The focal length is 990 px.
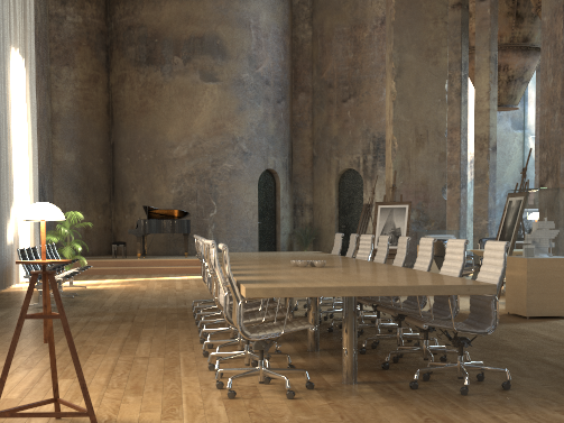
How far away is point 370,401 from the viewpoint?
20.8ft

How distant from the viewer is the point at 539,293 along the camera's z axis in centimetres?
1176

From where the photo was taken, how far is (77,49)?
2601 centimetres

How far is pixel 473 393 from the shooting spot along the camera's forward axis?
6.63 meters

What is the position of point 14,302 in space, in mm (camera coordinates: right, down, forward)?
(-4063, 1375, 14748)

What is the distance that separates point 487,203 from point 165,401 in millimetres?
13431

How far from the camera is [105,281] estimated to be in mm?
20295

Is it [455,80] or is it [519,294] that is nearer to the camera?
[519,294]

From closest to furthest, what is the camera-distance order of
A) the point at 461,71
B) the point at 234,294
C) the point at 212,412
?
1. the point at 212,412
2. the point at 234,294
3. the point at 461,71

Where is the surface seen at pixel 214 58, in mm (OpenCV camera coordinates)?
(-1737, -3883, 25729)

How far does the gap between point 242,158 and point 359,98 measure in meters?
3.53

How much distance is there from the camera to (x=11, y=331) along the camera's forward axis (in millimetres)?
10642

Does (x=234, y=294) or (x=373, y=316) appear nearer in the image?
(x=234, y=294)

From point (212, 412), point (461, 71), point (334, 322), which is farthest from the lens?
point (461, 71)

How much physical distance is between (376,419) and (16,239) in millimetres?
13387

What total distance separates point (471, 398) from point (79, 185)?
2066 cm

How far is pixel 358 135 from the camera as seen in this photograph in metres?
26.6

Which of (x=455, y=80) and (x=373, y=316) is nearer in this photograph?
(x=373, y=316)

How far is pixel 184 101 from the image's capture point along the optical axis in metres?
25.7

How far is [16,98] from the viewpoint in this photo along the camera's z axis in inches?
731

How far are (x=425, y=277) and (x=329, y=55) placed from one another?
20700mm

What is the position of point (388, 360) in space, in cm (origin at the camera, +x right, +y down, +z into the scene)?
(84, 118, 773)

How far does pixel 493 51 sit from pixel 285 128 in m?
9.05
